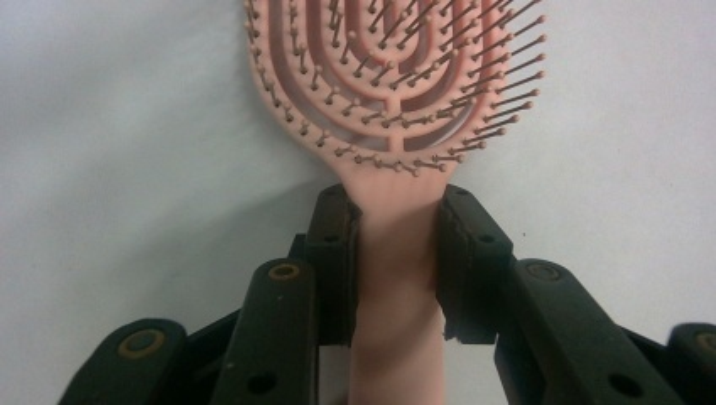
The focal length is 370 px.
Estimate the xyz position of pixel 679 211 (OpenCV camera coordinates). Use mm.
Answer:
(111, 3, 125)

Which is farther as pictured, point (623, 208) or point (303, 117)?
point (623, 208)

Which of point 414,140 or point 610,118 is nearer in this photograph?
point 414,140

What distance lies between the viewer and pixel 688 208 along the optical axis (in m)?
0.126

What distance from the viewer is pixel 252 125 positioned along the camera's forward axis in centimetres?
10.2

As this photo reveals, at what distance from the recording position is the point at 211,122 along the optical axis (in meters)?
0.101

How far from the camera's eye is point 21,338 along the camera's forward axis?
0.099 meters

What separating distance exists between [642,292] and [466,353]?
0.066 metres

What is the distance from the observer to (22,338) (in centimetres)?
9.9

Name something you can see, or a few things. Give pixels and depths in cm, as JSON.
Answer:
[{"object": "hairbrush", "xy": [397, 127], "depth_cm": 8.4}]

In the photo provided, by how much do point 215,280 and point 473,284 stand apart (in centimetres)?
7.2

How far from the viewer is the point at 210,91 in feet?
0.328

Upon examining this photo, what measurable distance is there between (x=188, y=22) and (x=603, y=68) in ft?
0.412

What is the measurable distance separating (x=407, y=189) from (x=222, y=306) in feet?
0.210

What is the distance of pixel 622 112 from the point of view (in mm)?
119

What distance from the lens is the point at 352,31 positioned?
0.269 ft

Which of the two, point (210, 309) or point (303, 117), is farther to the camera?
point (210, 309)

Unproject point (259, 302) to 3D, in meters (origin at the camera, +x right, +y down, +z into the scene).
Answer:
(-0.017, 0.017, 0.063)
